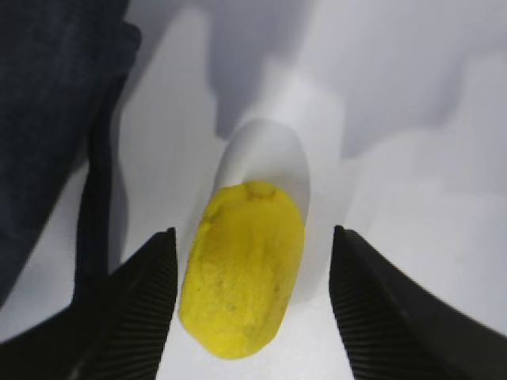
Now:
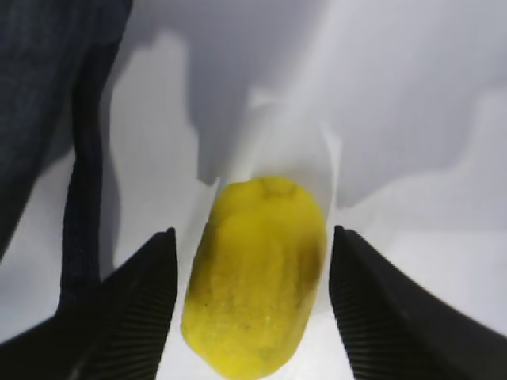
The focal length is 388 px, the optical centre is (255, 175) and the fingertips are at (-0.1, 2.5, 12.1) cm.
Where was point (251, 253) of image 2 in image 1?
[236, 244]
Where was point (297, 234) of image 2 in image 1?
[275, 229]
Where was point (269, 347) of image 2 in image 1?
[252, 325]
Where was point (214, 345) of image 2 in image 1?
[205, 325]
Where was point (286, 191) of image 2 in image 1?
[267, 193]
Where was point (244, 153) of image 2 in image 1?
[234, 161]
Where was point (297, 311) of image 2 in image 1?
[275, 294]
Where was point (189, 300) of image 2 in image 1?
[185, 286]
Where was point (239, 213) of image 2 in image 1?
[227, 212]
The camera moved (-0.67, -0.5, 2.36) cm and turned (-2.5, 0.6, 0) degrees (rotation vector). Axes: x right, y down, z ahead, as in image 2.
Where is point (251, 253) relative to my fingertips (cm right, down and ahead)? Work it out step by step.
In image 1: (236, 244)
Lens distortion: small
With the camera's turn undone = (236, 244) rotated by (2.5, -0.6, 0) degrees = (232, 227)
Shift in y = 227 - 253 = -26 px
Pixels from centre = 227 - 175 = 52 px
Depth = (focal length · move down - pixels from centre · move ahead) / shift = (388 · (-0.5) - 52 · 2.36) / (-26) = (-194 - 122.72) / (-26) = -316.72 / (-26) = 12.2 cm
Right of the camera = (x - centre x) · depth / focal length = (251 - 255) · 12.2 / 388 = -0.1 cm
Down from the camera = (y - centre y) · depth / focal length = (253 - 175) · 12.2 / 388 = 2.5 cm
Offset = (right, down, depth) - fingertips = (-0.1, 2.5, 12.2) - (-0.1, 2.5, 12.1) = (0.0, 0.0, 0.1) cm
Between the fingers? yes
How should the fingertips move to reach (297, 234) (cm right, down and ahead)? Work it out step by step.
In image 1: (275, 229)
Lens distortion: small
With the camera's turn undone = (275, 229) rotated by (2.5, -0.6, 0) degrees = (271, 212)
Shift in x = 271 - 297 = -26 px
Pixels from centre = 271 - 255 = 16 px
Depth = (focal length · move right - pixels from centre · move ahead) / shift = (388 · (-0.67) - 16 · 2.36) / (-26) = (-259.96 - 37.76) / (-26) = -297.72 / (-26) = 11.5 cm
Right of the camera = (x - centre x) · depth / focal length = (297 - 255) · 11.5 / 388 = 1.2 cm
Down from the camera = (y - centre y) · depth / focal length = (234 - 175) · 11.5 / 388 = 1.7 cm
Offset = (right, down, depth) - fingertips = (1.2, 1.7, 11.5) - (-0.1, 2.5, 12.1) = (1.3, -0.8, -0.6) cm
Between the fingers? yes
